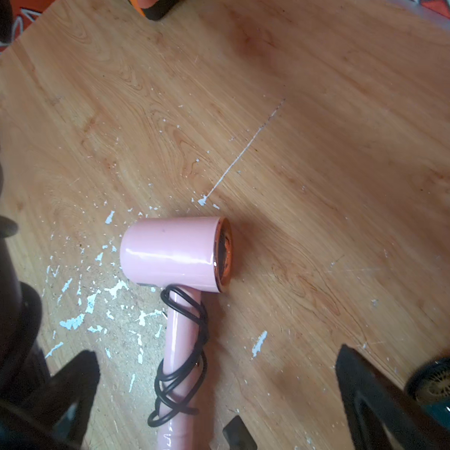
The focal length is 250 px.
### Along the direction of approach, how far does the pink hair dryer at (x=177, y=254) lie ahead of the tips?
About 14.6 cm

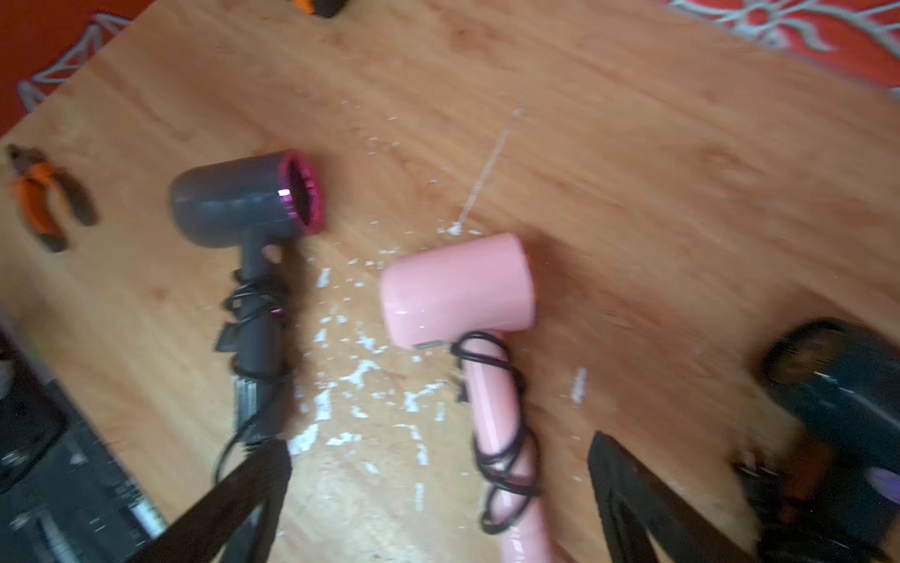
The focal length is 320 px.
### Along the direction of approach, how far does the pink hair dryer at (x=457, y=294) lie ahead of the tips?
About 13.7 cm

